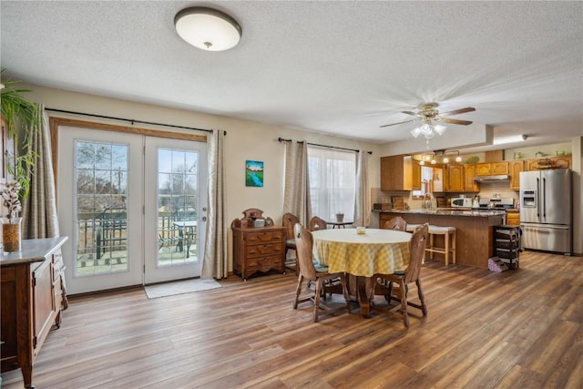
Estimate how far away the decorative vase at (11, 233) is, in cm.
200.6
